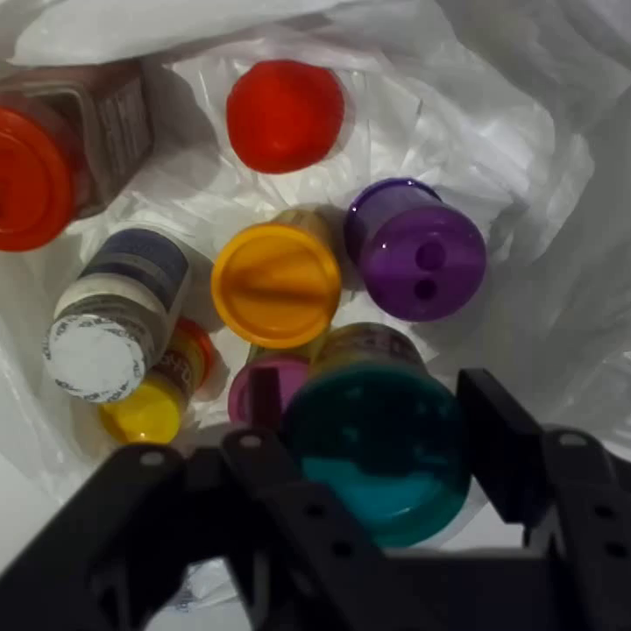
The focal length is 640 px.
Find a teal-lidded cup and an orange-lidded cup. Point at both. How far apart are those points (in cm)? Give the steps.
Teal-lidded cup: at (374, 423), depth: about 16.3 cm
Orange-lidded cup: at (276, 272), depth: about 24.6 cm
Offset in the image plane: about 4.9 cm
Depth offset = 24.6 - 16.3 = 8.3 cm
Distance = sqrt(offset in the image plane^2 + depth offset^2) = sqrt(4.9^2 + 8.3^2) = 9.6 cm
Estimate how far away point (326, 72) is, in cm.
24.1
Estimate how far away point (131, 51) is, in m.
0.213
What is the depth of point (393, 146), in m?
0.266
